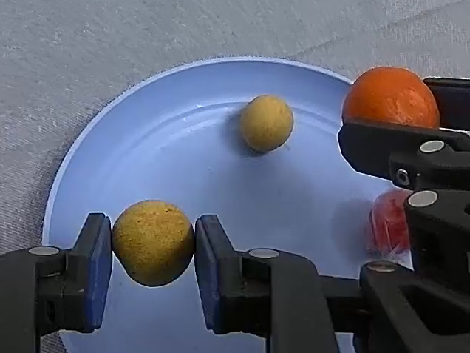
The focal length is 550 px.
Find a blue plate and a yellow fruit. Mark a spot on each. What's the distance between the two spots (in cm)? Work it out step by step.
Blue plate: at (97, 147), depth ≈ 24.6 cm
Yellow fruit: at (151, 242), depth ≈ 14.9 cm
Offset across the image ≈ 3.0 cm
Depth offset = 24.6 - 14.9 = 9.7 cm
Straight-line distance = √(offset across the image² + depth offset²) = √(3.0² + 9.7²) = 10.2 cm
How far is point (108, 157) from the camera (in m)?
0.249
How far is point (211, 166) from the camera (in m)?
0.262
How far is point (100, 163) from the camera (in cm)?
24.6
